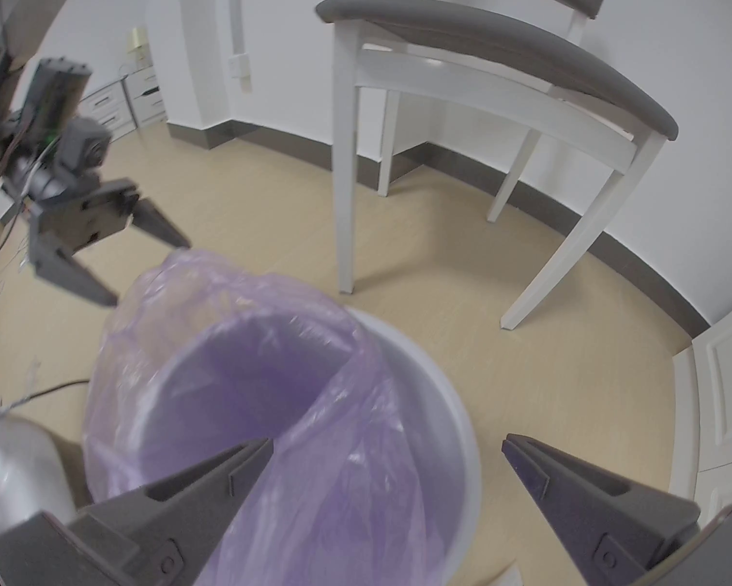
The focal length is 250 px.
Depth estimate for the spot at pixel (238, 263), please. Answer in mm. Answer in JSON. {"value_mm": 545}
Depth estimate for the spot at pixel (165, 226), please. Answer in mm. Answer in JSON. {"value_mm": 196}
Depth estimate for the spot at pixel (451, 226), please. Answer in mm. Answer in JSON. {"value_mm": 648}
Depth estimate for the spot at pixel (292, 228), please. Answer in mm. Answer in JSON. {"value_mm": 608}
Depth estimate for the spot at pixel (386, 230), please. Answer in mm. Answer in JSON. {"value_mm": 618}
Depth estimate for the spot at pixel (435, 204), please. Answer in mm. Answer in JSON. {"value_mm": 708}
